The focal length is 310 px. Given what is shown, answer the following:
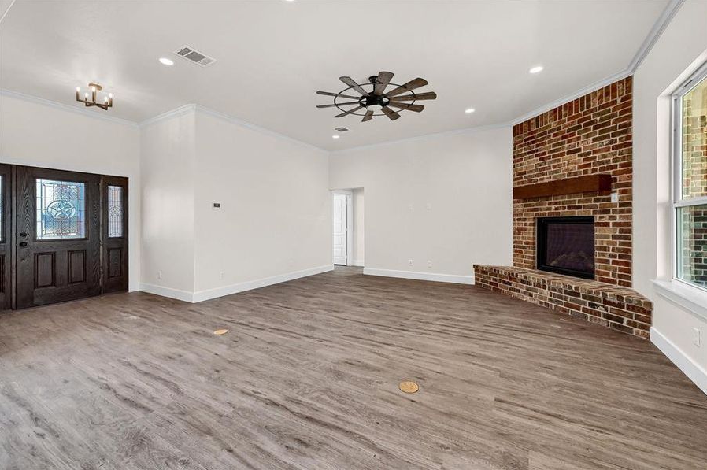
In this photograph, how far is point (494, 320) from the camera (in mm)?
3767

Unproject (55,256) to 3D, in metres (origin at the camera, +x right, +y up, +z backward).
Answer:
(-4.49, -0.32, -4.66)

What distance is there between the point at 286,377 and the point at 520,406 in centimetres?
164

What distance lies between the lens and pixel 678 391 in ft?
7.09

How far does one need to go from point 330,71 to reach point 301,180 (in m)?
3.43

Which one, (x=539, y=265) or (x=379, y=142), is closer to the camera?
(x=539, y=265)

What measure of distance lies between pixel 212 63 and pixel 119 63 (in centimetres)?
102

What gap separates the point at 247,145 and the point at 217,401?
4.48 metres

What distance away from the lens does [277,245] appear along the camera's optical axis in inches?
244

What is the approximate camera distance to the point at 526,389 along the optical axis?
7.23 feet

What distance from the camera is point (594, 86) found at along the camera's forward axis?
4045 mm

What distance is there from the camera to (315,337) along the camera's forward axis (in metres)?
3.24

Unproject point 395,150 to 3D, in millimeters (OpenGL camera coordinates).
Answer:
(923, 1849, -6794)

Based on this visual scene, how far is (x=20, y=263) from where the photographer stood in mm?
4347

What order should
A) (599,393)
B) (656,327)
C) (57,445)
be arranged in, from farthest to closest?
(656,327) > (599,393) > (57,445)

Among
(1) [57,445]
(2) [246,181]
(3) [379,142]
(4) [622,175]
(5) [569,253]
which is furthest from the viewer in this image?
(3) [379,142]

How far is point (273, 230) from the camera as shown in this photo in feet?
20.0

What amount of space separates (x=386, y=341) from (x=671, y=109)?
3.47 meters

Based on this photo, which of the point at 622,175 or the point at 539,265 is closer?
the point at 622,175

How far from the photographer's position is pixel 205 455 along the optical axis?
5.25ft

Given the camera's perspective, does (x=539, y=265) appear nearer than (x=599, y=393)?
No

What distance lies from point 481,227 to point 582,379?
3.82m

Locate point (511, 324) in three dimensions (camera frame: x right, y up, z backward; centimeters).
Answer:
(183, -104, -359)
